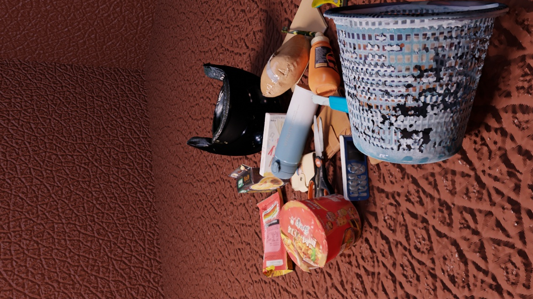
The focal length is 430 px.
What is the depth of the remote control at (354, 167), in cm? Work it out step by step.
Edges: (350, 135), (355, 200)
Real size across the line of sight: about 12.3 cm
Size in the image = sqrt((355 - 350)^2 + (200 - 135)^2) = 65 px
Distance = focal length * real size / size in the image = 430 * 12.3 / 65 = 81.4 cm
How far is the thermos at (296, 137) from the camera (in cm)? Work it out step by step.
Edges: (309, 89), (280, 178)
Real size across the line of sight: about 21.3 cm
Size in the image = sqrt((309 - 280)^2 + (178 - 89)^2) = 94 px
Distance = focal length * real size / size in the image = 430 * 21.3 / 94 = 97.4 cm
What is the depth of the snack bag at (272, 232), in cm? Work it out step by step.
Edges: (267, 197), (278, 276)
Real size across the line of sight: about 20.6 cm
Size in the image = sqrt((278 - 267)^2 + (276 - 197)^2) = 80 px
Distance = focal length * real size / size in the image = 430 * 20.6 / 80 = 110.7 cm
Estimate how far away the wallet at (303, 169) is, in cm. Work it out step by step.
Edges: (313, 152), (296, 191)
Real size across the line of sight: about 10.0 cm
Size in the image = sqrt((313 - 296)^2 + (191 - 152)^2) = 43 px
Distance = focal length * real size / size in the image = 430 * 10.0 / 43 = 100.0 cm
